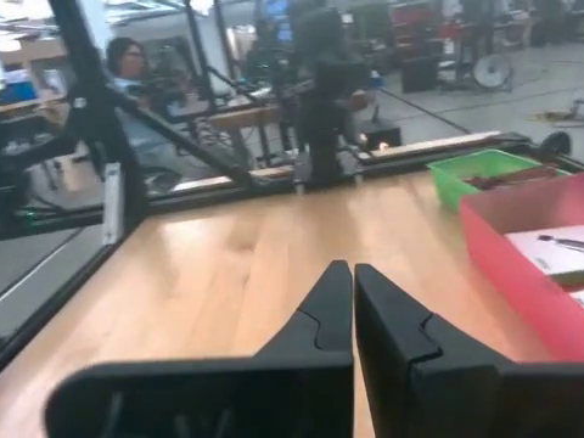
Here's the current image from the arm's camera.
**Question:** Give me the depth of the cards located at column 578, row 248. I need it in cm. No need to be exact. Number only.
**Answer:** 37

**Question:** How far do you reckon the spot at pixel column 342, row 68 is from the cards located at column 578, row 248 in cm? No need to be exact. Number only.
**Answer:** 33

**Question:** Estimate depth: the spot at pixel column 149, row 179. I need it in cm. No need to be exact. Number only.
**Answer:** 76

